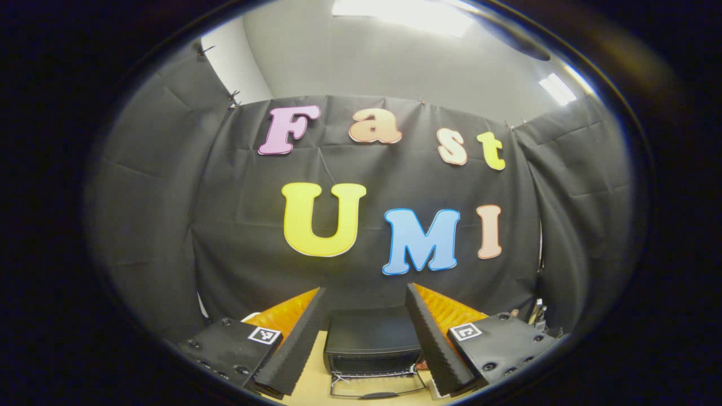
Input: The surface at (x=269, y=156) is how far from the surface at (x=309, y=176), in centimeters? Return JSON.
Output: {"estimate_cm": 24.2}
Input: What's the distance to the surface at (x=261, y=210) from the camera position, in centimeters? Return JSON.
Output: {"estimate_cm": 68.4}
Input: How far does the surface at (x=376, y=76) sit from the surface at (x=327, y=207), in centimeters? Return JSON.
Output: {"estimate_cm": 214.6}
